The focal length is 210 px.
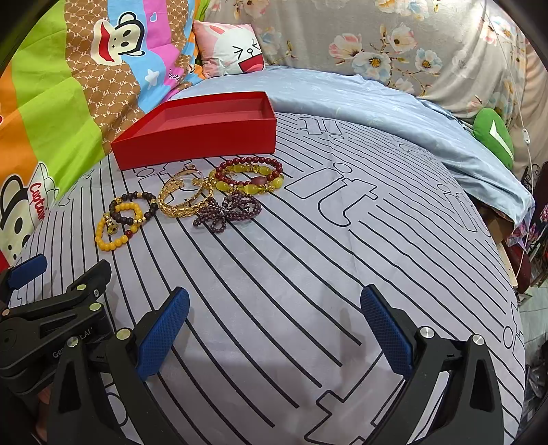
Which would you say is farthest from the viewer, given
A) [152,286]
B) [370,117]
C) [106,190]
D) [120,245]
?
[370,117]

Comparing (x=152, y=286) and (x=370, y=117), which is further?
(x=370, y=117)

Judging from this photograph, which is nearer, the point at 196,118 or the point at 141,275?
the point at 141,275

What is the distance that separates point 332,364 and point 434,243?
158mm

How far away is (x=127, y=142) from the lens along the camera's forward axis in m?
0.221

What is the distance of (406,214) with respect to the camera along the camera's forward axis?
20.0 centimetres

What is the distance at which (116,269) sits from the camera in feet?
0.469

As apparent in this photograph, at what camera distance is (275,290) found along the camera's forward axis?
142 mm

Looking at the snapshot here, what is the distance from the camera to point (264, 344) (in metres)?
0.115

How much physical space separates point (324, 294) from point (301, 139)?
0.260 metres

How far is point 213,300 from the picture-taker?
13.4 cm

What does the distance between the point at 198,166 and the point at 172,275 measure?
6.19 inches

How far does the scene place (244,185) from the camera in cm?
21.7

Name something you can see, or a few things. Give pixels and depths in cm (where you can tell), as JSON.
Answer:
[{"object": "dark bead bracelet", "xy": [132, 200]}, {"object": "floral cover", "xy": [394, 45]}, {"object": "purple bead strand", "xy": [226, 212]}, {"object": "yellow bead bracelet", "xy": [115, 244]}, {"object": "green cushion", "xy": [493, 137]}, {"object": "light blue sheet", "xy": [394, 110], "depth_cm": 48.6}]

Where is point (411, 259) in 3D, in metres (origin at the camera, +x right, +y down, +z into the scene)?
(0.120, 0.025, 0.159)

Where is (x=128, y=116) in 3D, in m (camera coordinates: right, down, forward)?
(-0.327, -0.255, 0.341)

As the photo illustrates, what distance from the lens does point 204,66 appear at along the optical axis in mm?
698

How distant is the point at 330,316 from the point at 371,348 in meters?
0.036
